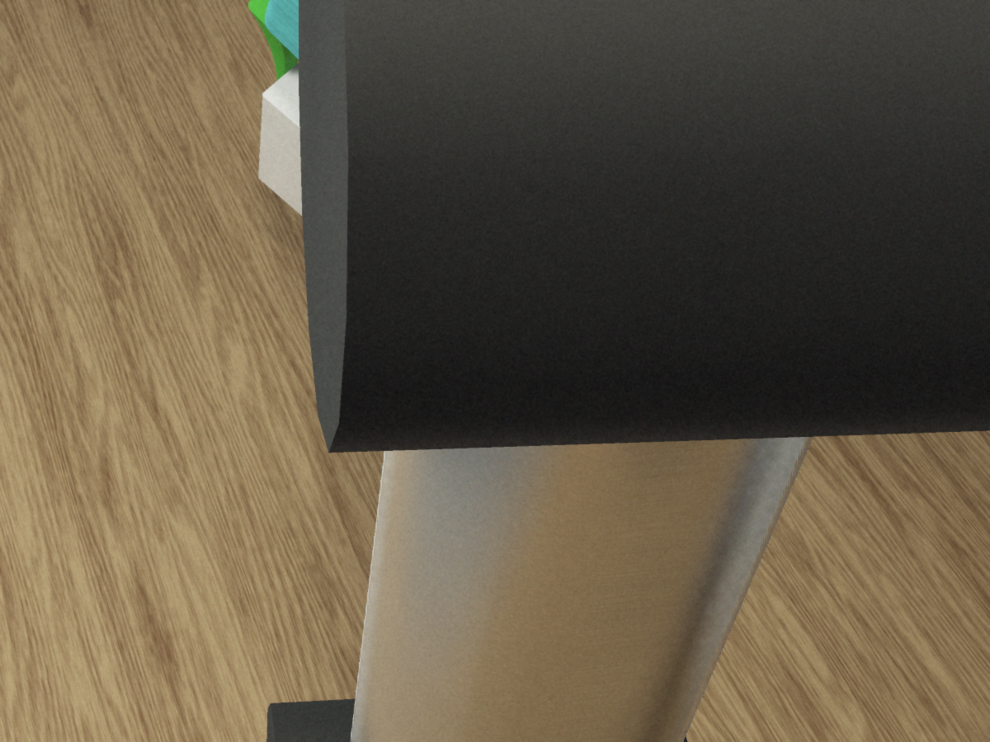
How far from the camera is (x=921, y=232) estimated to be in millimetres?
281

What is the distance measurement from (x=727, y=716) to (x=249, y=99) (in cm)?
54.3

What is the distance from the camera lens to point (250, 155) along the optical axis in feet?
3.859

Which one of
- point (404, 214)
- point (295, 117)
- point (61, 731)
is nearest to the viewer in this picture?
point (404, 214)

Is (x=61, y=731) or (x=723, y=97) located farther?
(x=61, y=731)

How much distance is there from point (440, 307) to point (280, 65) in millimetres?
721

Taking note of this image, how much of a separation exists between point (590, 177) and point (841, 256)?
0.038 m

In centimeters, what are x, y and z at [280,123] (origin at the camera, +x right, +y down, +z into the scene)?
(-10.4, -12.0, 98.2)

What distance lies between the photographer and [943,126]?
0.905 feet

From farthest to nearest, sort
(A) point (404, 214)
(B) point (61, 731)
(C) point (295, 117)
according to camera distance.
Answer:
(C) point (295, 117)
(B) point (61, 731)
(A) point (404, 214)

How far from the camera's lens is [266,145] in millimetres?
1013

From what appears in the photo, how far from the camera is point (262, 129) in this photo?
39.43 inches

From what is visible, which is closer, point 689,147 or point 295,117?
point 689,147

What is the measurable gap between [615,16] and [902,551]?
0.711m

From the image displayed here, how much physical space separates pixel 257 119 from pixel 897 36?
37.76 inches

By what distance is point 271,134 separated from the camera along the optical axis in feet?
3.279

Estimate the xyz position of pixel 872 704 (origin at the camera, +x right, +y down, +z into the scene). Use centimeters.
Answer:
(16.2, 14.3, 86.7)

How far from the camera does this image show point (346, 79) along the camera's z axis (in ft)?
0.865

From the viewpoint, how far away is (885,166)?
0.276m

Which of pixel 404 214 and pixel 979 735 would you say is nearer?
pixel 404 214

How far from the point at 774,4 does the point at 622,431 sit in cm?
7.3

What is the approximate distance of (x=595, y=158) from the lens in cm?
26.9

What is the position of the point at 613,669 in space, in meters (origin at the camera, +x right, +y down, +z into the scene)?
(0.023, 0.059, 0.396)
